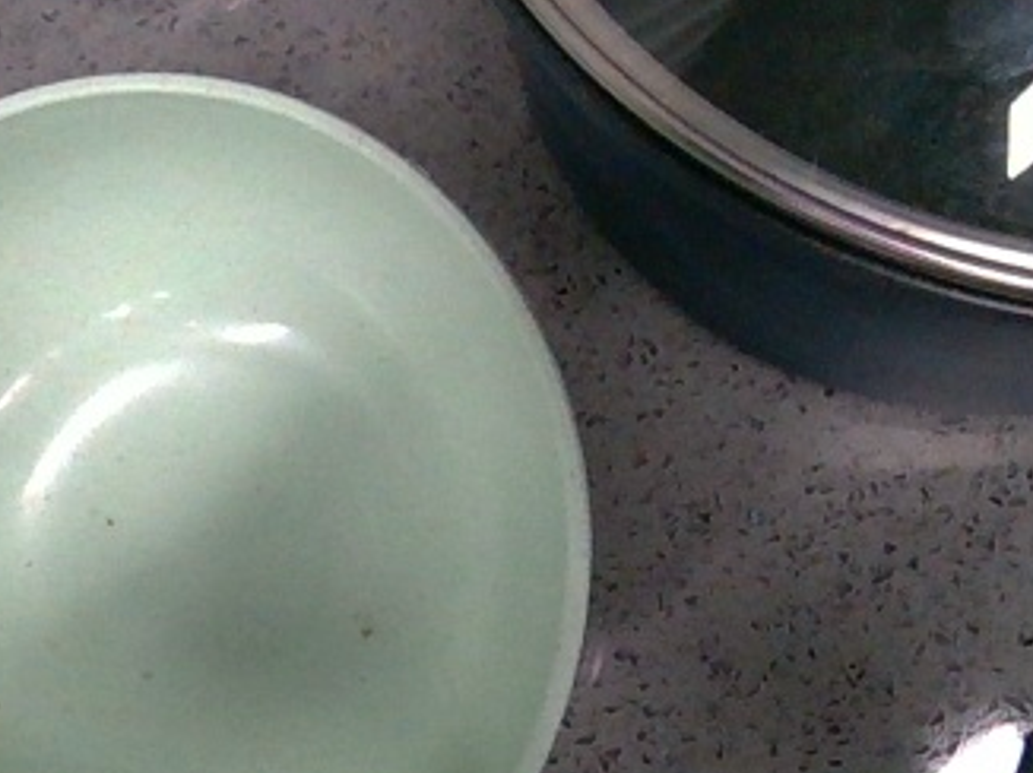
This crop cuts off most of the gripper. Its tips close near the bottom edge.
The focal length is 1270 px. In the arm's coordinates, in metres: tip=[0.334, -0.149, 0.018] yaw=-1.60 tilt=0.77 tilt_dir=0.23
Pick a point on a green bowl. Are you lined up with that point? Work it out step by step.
Green bowl: at (137, 441)
Going straight down, the gripper lands at: (531, 761)
Offset right in the image ~ -0.077 m
Offset up in the image ~ 0.056 m
Image right, in the arm's axes = (cos(yaw), sin(yaw)) = (cos(-1.60), sin(-1.60)) = (-0.029, -1.000)
Image up, in the arm's axes = (-sin(yaw), cos(yaw)) = (1.000, -0.029)
Move = offset right * image right + offset up * image up = -0.077 * (-0.029, -1.000) + 0.056 * (1.000, -0.029) = (0.058, 0.075) m
New position = tip + move = (0.334, -0.149) + (0.058, 0.075) = (0.392, -0.074) m
Length of the move = sqrt(0.058**2 + 0.075**2) = 0.095 m
Lined up (within 0.02 m)? 0.095 >= 0.02, so no
